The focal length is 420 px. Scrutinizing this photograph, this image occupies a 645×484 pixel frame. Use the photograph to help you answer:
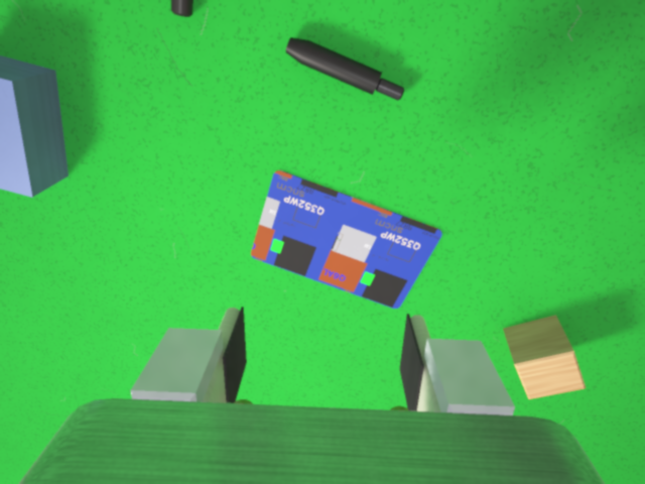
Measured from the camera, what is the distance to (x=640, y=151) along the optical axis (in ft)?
0.556

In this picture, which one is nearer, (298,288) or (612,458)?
(298,288)

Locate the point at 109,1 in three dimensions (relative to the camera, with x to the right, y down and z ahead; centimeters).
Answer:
(-8.6, -9.7, 16.9)

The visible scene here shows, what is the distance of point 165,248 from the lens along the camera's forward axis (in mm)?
231

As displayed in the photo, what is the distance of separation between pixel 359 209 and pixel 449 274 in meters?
0.059

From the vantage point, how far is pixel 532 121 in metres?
0.169

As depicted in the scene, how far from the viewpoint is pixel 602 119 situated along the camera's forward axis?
165 millimetres

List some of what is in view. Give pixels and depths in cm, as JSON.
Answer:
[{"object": "cube", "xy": [543, 358], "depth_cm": 19.9}, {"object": "card", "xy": [342, 240], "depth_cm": 21.1}, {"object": "plug", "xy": [342, 68], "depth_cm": 16.1}, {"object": "block", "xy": [30, 128], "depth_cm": 18.1}]

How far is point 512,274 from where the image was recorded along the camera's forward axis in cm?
20.8

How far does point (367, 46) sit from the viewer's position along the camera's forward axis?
164mm

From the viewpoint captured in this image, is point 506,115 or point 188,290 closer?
point 506,115

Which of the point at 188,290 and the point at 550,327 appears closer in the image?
the point at 550,327

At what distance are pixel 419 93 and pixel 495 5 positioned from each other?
3.9 cm

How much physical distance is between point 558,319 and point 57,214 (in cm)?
27.4

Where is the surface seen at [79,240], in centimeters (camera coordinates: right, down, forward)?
(-13.8, -0.1, 23.6)

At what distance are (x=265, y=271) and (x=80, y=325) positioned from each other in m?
0.141

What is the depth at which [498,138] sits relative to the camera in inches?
6.88

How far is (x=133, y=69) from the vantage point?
0.181m
